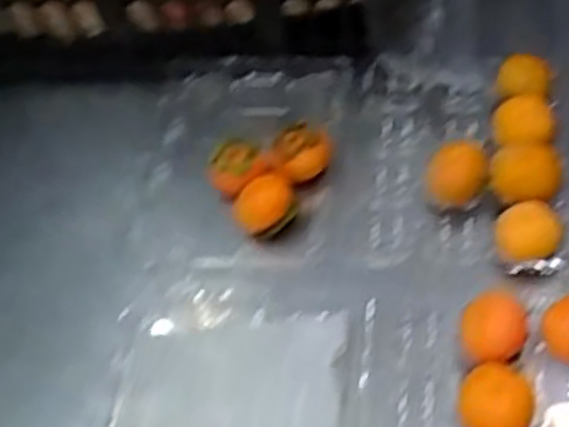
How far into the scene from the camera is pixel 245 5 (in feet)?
2.427

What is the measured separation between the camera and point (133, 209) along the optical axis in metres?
0.701

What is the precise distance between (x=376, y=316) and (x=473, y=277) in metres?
0.079

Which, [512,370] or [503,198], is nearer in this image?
[512,370]

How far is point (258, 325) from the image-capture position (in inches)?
23.76

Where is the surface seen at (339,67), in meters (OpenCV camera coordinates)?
(0.051, -0.133, 0.755)

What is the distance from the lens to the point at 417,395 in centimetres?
55.4

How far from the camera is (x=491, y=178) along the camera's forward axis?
2.042 feet

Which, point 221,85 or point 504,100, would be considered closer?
point 504,100

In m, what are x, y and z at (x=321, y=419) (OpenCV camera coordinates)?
(0.026, 0.135, 0.549)

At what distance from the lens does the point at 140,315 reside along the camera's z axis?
24.81 inches

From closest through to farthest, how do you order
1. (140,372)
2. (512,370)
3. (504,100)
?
1. (512,370)
2. (140,372)
3. (504,100)

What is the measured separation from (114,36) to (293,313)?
336mm

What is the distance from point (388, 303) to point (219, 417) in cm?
14.0

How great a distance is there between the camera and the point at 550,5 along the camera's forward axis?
0.842 metres

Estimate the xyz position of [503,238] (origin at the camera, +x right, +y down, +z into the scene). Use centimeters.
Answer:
(15.9, 1.8, 58.4)

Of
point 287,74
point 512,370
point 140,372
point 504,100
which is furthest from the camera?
point 287,74

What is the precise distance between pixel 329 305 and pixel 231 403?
3.80 inches

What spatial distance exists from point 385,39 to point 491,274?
238 millimetres

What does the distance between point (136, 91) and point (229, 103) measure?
95 mm

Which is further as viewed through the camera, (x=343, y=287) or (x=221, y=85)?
(x=221, y=85)

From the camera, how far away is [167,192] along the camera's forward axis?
706mm

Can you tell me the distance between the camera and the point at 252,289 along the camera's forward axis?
62.2 centimetres
